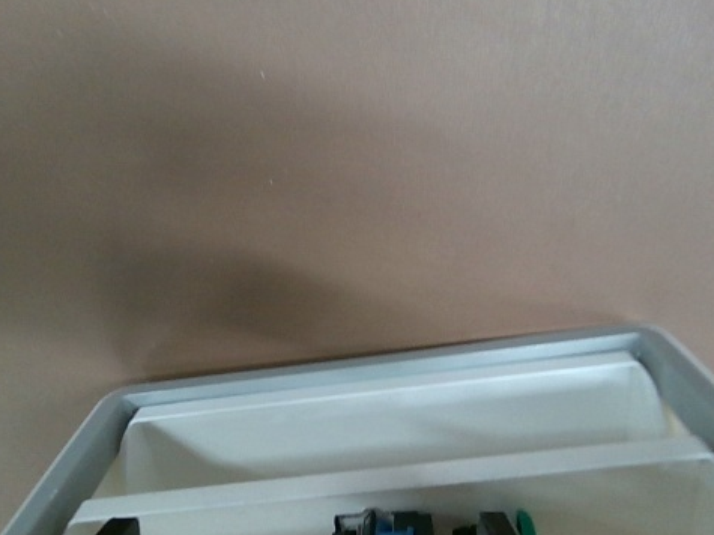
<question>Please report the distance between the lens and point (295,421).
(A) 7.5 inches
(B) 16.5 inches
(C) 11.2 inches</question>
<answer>C</answer>
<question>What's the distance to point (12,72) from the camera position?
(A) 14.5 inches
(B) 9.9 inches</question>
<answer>B</answer>
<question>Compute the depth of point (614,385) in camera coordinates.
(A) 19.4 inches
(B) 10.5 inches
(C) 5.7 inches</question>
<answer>B</answer>
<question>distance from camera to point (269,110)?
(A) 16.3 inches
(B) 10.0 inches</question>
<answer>B</answer>
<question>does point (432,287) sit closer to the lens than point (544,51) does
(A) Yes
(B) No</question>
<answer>B</answer>
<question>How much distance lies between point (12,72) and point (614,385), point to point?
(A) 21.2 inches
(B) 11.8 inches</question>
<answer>B</answer>
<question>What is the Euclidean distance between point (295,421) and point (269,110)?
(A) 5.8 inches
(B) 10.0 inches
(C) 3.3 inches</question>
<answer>A</answer>
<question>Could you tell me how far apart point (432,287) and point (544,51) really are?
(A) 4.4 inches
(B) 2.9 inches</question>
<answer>A</answer>
